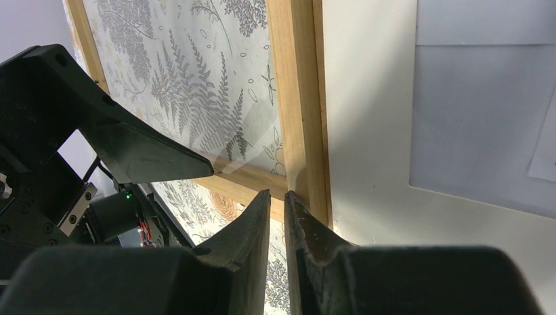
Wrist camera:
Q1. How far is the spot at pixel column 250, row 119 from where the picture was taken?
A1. 18.3 cm

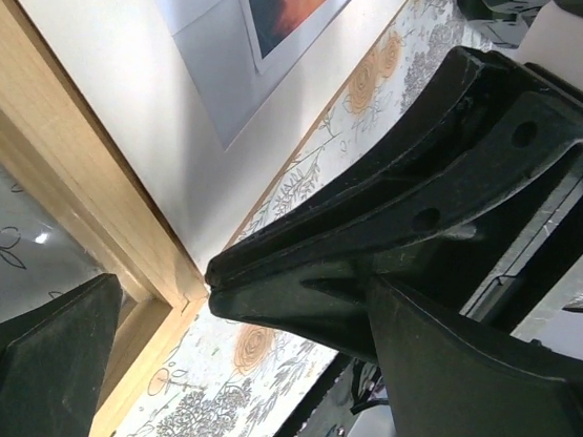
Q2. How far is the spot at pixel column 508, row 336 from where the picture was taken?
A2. 9.5 cm

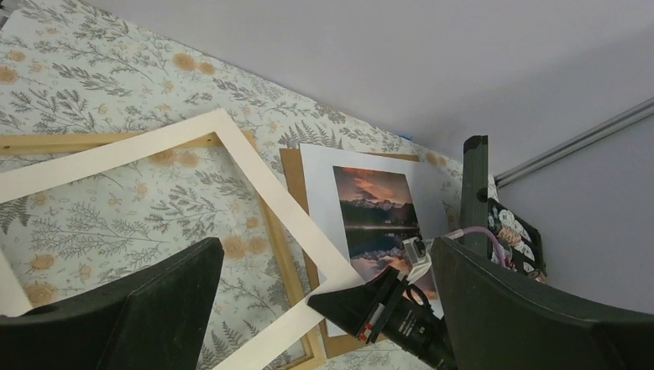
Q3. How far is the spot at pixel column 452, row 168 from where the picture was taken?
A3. 96.0 cm

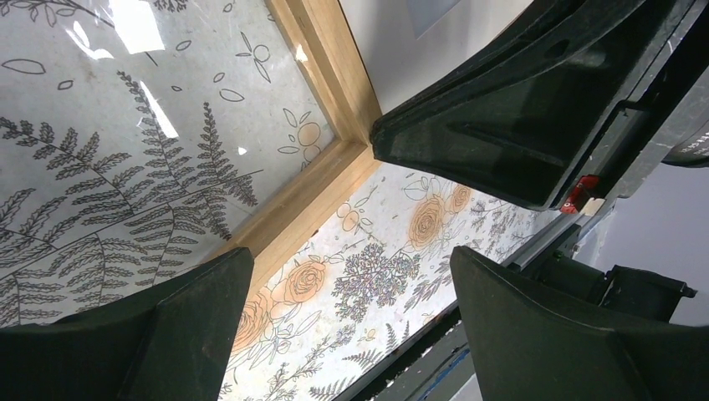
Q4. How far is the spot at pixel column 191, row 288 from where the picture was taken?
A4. 9.5 cm

